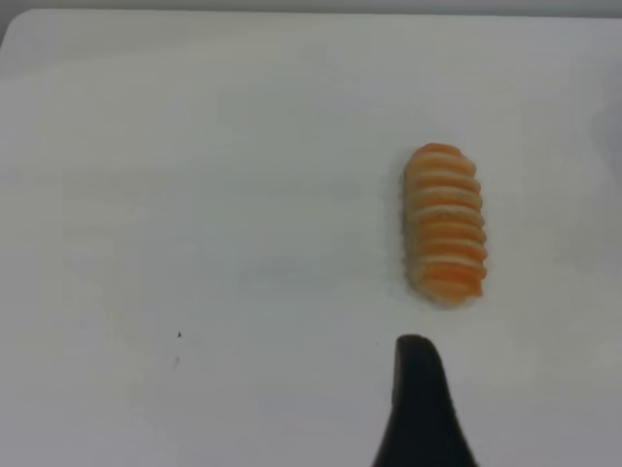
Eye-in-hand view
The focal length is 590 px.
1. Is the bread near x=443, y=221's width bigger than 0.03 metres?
yes
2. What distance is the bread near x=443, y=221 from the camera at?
approx. 0.476 metres
